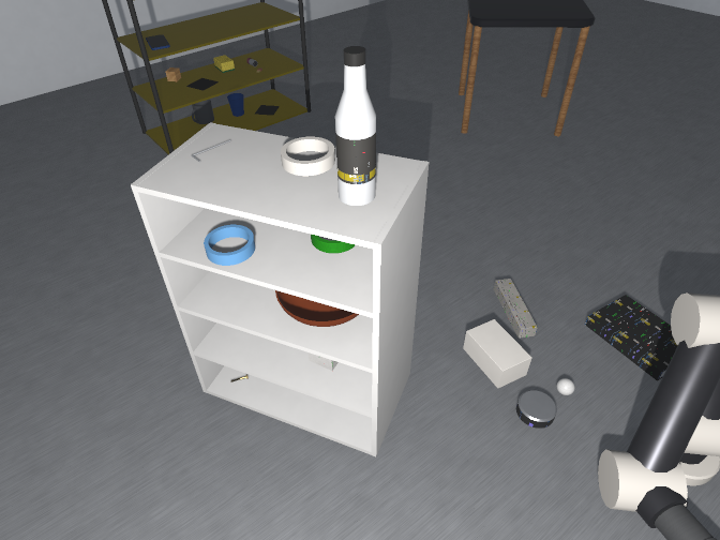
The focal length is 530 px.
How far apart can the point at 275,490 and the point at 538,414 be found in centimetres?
60.4

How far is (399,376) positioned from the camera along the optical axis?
1189 mm

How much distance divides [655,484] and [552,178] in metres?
1.242

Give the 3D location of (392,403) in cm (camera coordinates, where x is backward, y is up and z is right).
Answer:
(-119.6, -30.1, 7.3)

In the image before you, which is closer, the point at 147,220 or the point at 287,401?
the point at 147,220

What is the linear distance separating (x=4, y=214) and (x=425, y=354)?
5.254 feet

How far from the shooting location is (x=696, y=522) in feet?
3.159

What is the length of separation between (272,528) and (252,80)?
1.769m

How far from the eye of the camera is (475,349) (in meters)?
1.337

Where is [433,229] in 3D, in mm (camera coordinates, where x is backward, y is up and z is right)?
(-1770, 134, 244)

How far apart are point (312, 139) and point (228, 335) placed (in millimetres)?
522

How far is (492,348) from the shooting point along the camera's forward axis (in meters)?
1.303

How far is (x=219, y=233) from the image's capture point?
0.999m

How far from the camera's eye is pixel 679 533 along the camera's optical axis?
0.955 metres

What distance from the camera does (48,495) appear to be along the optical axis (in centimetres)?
109.8

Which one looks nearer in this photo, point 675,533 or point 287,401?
point 675,533

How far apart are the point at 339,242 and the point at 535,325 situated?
2.266 feet

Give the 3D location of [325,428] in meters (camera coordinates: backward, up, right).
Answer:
(-1.206, -0.362, -0.080)

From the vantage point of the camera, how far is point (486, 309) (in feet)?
4.916

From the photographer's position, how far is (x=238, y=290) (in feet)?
3.670
